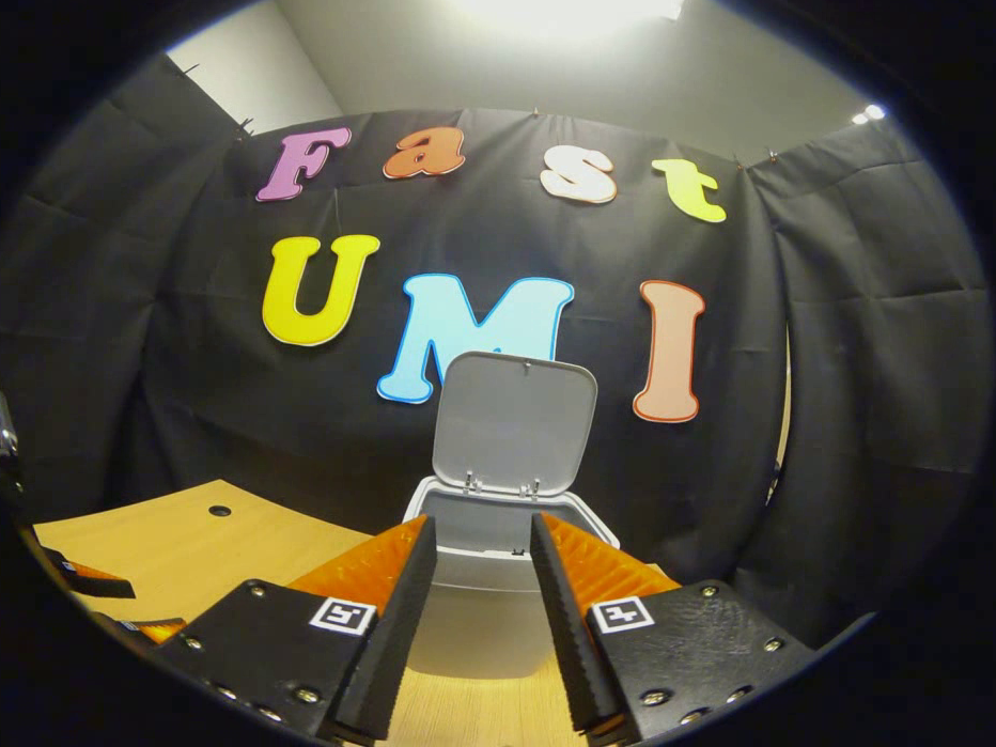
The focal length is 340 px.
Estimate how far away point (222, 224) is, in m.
0.679
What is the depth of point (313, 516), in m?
0.678
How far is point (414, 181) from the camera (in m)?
0.704
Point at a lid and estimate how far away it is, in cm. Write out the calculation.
Location: (515, 408)
Edges: (438, 414), (587, 436)
Size in the image = √((587 - 438)² + (436 - 414)²) = 151 px
Real size ≈ 18.9 cm
Distance from the camera = focal length · real size / size in the image = 340 · 18.9 / 151 = 42.6 cm
